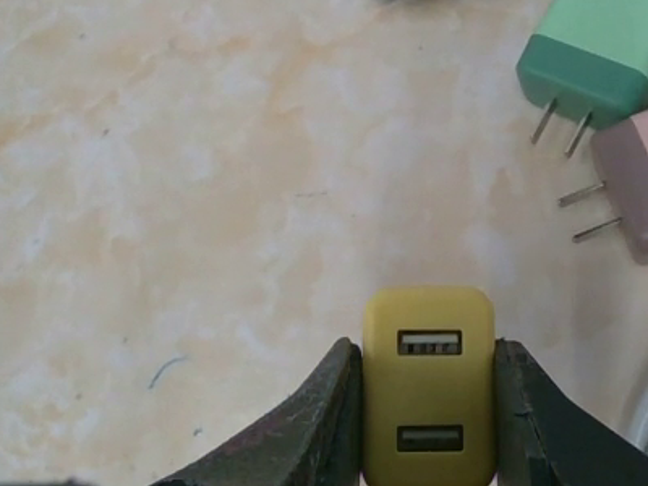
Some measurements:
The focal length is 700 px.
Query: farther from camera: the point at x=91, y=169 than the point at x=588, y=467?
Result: yes
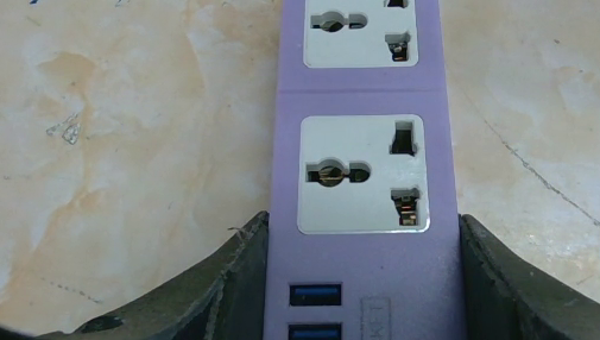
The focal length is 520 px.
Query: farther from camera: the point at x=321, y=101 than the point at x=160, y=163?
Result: no
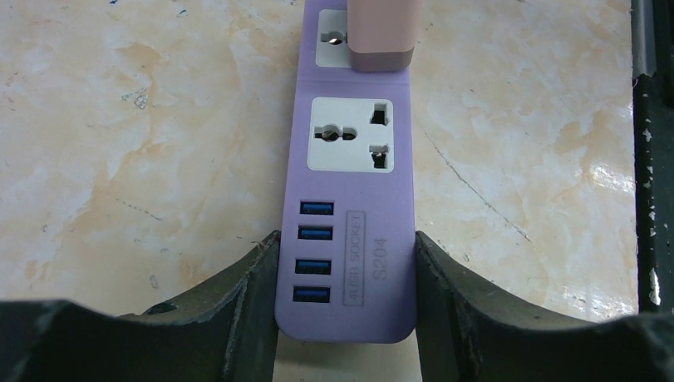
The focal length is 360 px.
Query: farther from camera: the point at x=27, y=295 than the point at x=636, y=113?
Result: no
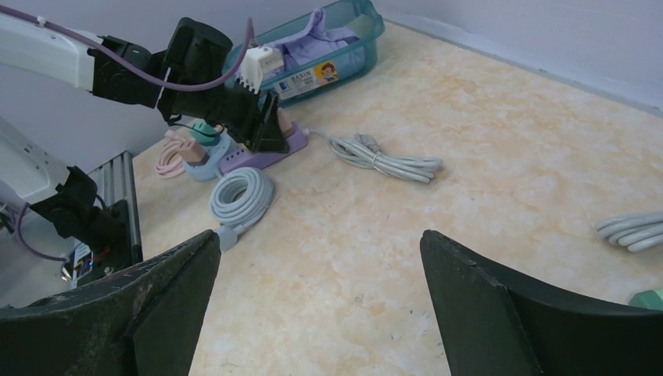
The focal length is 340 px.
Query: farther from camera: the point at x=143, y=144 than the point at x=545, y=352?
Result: yes
